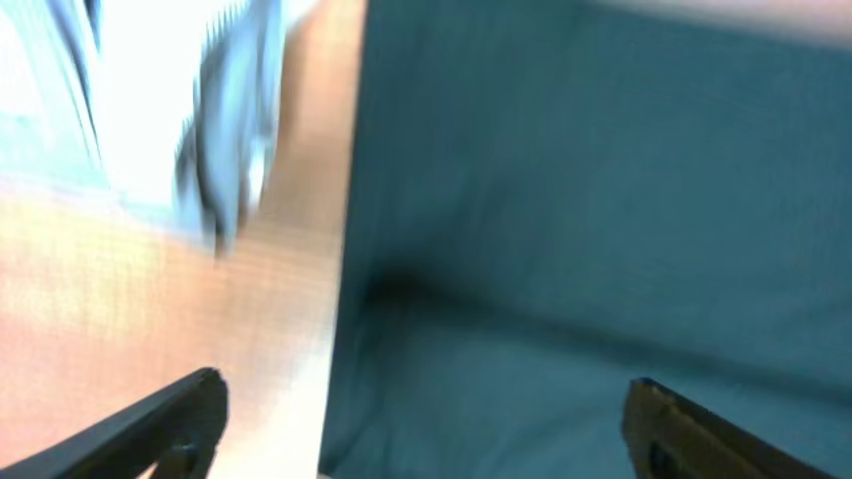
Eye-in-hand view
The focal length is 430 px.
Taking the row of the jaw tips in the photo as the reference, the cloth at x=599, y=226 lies above it.
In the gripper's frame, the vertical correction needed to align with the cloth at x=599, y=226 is 28 mm down.
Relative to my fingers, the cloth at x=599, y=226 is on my right.
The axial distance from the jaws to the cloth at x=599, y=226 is 150 mm.
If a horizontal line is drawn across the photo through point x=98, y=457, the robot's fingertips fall above it.
